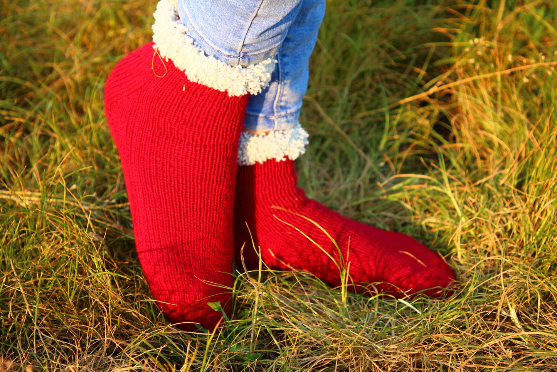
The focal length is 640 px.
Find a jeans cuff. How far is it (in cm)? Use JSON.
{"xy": [270, 121], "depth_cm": 63.9}
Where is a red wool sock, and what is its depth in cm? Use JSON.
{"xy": [348, 234], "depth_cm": 69.1}
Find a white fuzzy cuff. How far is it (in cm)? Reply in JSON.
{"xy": [271, 145], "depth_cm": 64.4}
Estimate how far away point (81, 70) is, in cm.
87.7
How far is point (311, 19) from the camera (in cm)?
61.8
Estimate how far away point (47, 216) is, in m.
0.633
